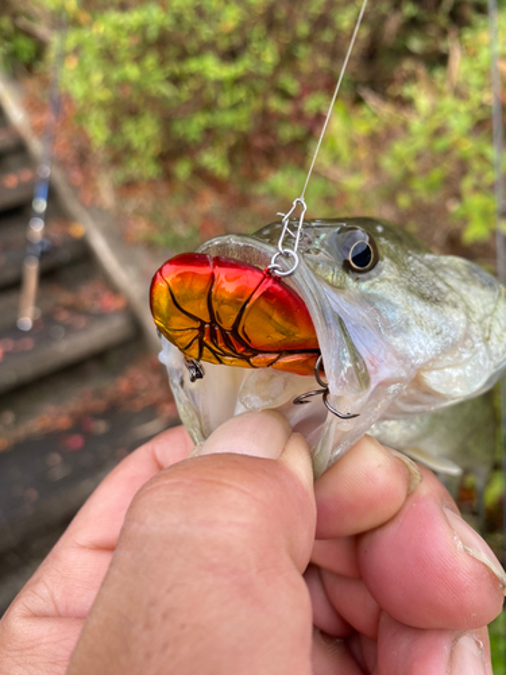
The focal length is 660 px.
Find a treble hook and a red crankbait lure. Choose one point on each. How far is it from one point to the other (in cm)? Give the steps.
Treble hook: pixel (321, 393), depth ≈ 14.6 cm
Red crankbait lure: pixel (232, 315), depth ≈ 12.4 cm
Gap in the image plane ≈ 2.5 cm
Depth gap = 14.6 − 12.4 = 2.2 cm
Straight-line distance = √(gap in the image plane² + depth gap²) = √(2.5² + 2.2²) = 3.3 cm
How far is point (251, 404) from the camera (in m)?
0.144
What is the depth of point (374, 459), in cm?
16.1
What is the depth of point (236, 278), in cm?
12.2
